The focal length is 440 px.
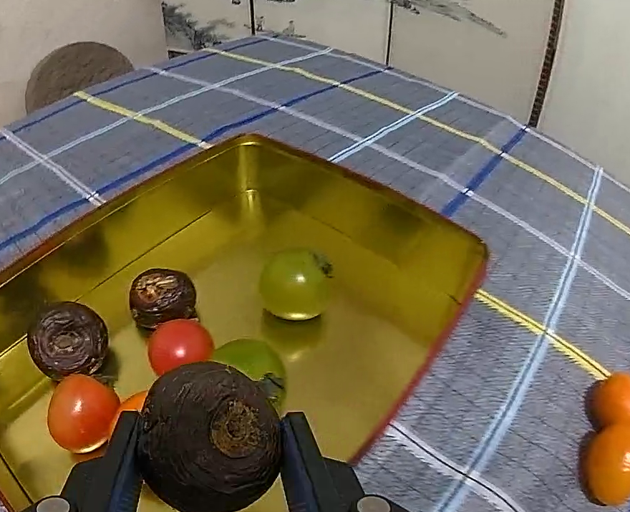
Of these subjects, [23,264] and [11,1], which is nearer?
[23,264]

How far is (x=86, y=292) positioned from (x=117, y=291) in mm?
18

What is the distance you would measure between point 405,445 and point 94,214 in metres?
0.194

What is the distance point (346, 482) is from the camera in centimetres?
8.3

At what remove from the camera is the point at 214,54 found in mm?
579

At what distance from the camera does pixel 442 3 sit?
0.861m

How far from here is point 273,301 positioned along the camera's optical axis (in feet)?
0.709

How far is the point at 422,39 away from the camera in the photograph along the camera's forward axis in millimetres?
962

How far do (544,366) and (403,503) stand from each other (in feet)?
0.398

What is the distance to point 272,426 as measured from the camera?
0.102 m

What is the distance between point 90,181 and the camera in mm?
319

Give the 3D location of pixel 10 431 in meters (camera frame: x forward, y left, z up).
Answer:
(0.160, 0.143, -0.083)

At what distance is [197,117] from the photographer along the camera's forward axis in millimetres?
410

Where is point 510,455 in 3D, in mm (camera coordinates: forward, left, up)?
(184, -101, -91)

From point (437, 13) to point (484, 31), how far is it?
0.486ft

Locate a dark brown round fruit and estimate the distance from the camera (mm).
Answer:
(210, 437), 91 mm

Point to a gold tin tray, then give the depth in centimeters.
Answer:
[357, 198], 26.2 centimeters

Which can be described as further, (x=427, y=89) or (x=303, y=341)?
(x=427, y=89)

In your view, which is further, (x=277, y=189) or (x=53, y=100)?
(x=53, y=100)
